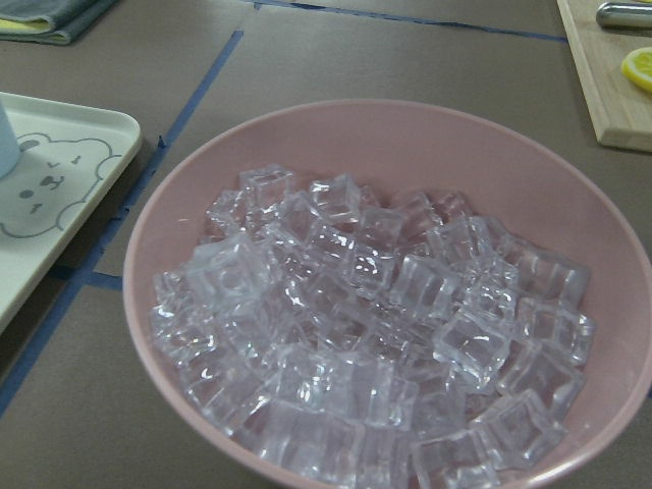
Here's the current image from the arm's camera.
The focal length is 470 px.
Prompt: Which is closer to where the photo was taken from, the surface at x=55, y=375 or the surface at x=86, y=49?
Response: the surface at x=55, y=375

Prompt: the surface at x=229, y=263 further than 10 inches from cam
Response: no

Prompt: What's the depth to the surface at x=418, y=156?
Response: about 10.2 inches

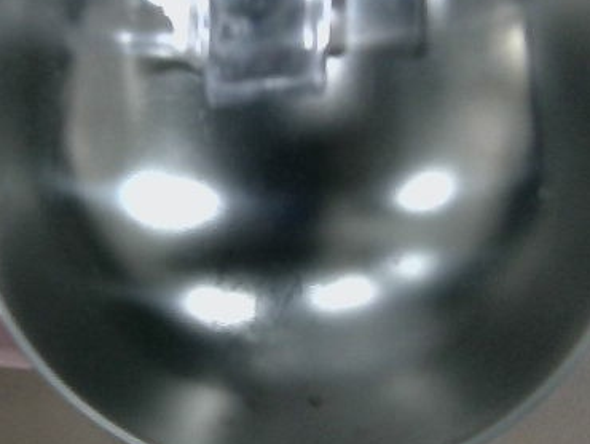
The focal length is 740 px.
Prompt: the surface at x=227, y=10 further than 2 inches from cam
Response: yes

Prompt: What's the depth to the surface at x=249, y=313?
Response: about 5.1 inches

